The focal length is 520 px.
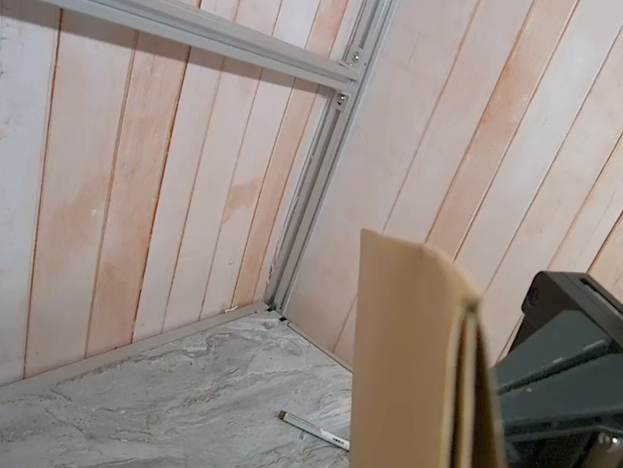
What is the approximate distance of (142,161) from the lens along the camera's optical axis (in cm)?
65.0

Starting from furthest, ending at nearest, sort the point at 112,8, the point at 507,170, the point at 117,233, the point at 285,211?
1. the point at 285,211
2. the point at 507,170
3. the point at 117,233
4. the point at 112,8

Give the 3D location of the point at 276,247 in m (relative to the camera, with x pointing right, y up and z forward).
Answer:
(-0.053, -0.026, 0.917)

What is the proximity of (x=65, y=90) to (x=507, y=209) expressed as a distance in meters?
0.55

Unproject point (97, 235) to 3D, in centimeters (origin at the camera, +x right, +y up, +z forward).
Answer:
(-22.4, -0.6, 64.0)

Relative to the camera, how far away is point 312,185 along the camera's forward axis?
88.7 cm

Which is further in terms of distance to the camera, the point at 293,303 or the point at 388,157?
the point at 293,303

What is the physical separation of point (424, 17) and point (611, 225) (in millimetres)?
392

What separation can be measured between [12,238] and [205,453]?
26.8cm

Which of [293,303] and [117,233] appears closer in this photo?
[117,233]

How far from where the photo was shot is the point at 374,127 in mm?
849

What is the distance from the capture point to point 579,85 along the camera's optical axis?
685 millimetres

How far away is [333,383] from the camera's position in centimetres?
76.9

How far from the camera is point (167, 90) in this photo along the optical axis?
63.7 centimetres

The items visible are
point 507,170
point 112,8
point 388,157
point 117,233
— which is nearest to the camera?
point 112,8

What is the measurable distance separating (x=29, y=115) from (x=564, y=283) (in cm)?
50.0

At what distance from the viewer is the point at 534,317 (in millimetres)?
187

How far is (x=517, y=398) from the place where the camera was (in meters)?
0.14

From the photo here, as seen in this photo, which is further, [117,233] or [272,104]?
[272,104]

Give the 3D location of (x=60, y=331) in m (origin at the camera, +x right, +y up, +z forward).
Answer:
(-0.272, -0.107, 0.652)

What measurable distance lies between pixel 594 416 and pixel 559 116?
2.171 ft

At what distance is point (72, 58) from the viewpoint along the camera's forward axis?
1.799 feet

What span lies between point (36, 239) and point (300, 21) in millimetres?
395
